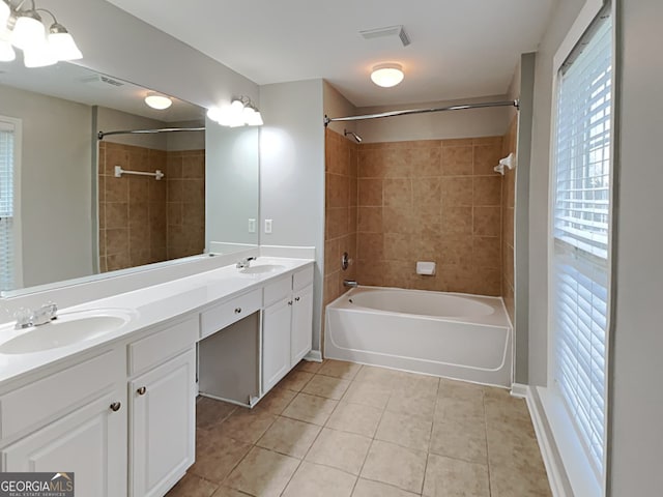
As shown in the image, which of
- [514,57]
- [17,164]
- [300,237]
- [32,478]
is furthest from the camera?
[300,237]

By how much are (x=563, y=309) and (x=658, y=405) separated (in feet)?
3.52

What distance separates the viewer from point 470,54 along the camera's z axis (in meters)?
2.56

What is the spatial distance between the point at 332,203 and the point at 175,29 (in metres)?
1.65

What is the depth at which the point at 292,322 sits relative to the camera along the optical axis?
2.85 meters

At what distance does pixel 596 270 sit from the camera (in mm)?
1419

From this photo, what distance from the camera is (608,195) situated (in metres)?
1.18

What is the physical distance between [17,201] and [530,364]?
3.01 meters

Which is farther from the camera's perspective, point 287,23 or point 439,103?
point 439,103

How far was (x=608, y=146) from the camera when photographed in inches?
50.4

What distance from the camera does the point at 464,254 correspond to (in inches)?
146

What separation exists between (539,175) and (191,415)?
2.32 m

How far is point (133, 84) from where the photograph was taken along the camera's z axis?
6.85 ft

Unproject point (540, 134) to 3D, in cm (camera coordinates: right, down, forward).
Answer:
(125, -68, 229)

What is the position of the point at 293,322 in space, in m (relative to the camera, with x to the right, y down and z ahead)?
(-0.28, 0.55, 2.86)

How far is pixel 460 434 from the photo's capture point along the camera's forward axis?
2246 mm

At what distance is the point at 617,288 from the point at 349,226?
2.83 m

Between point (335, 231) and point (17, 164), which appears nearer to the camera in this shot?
point (17, 164)

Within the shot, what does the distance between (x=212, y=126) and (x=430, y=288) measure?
2.49m

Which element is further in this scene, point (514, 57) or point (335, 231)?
point (335, 231)

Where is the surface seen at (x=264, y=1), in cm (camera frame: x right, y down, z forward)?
(-33, -123, 191)

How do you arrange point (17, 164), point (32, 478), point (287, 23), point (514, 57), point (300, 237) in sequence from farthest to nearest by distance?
1. point (300, 237)
2. point (514, 57)
3. point (287, 23)
4. point (17, 164)
5. point (32, 478)

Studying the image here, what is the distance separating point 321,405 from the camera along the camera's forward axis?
255cm
